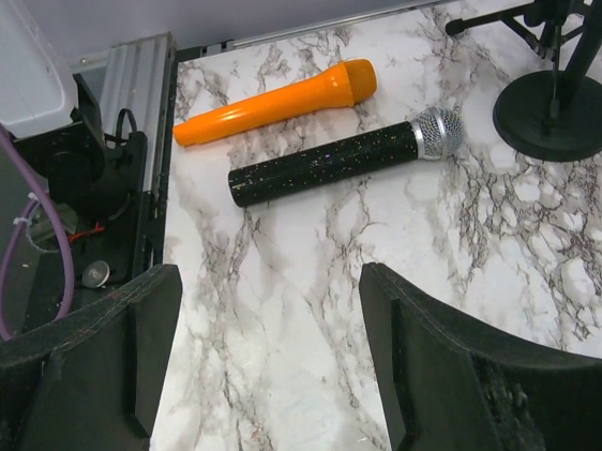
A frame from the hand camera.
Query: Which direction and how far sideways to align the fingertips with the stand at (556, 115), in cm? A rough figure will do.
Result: Right: 27 cm.
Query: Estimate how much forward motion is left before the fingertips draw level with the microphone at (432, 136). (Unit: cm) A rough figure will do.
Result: 23 cm.
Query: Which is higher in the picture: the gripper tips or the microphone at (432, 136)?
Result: The microphone at (432, 136).
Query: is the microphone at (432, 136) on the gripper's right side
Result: Yes.
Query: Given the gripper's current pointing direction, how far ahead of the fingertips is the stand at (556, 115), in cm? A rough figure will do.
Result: 25 cm.
